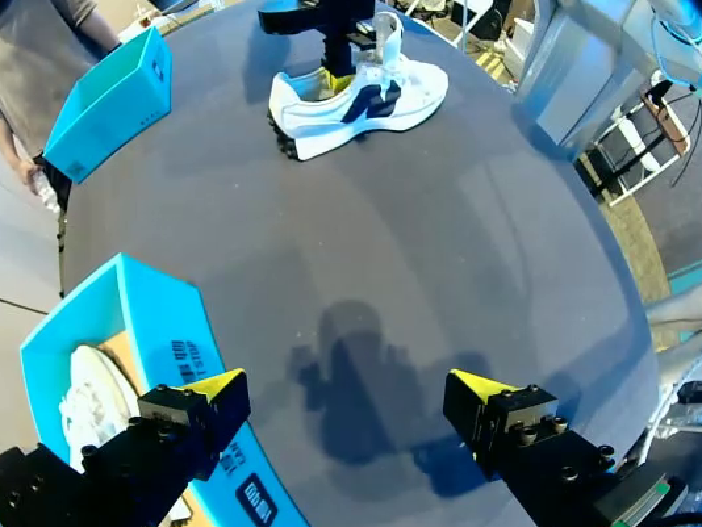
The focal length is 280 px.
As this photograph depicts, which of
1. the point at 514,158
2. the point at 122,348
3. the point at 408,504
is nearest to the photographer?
the point at 408,504

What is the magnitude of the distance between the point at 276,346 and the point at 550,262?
377 millimetres

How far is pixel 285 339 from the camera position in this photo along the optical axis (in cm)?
30.0

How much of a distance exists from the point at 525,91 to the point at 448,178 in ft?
2.10

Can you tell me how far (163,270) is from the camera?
0.33m

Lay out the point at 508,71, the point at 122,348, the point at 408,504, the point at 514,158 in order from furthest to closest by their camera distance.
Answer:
the point at 508,71 → the point at 514,158 → the point at 122,348 → the point at 408,504

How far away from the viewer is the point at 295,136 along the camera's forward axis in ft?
1.09

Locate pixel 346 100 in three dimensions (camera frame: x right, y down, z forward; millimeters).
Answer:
(-5, -203, 304)

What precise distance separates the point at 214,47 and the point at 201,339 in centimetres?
73.2

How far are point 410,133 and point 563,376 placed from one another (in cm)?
41.5

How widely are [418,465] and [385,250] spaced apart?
0.26m

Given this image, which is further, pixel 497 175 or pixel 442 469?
pixel 497 175

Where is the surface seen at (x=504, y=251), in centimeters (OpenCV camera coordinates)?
(20.0, -1.6, 32.4)

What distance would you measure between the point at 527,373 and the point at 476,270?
0.497ft

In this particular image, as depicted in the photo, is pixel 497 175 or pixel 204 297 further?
pixel 497 175

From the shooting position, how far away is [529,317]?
0.30 meters

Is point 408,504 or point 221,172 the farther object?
point 221,172

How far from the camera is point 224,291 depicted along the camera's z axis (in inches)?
12.49

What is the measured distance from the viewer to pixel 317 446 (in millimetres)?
263

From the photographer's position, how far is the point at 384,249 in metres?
0.33

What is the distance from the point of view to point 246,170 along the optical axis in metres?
0.37

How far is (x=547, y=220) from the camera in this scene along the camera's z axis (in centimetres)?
33.7

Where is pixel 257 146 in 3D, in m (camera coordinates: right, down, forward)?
(-0.143, -0.179, 0.381)
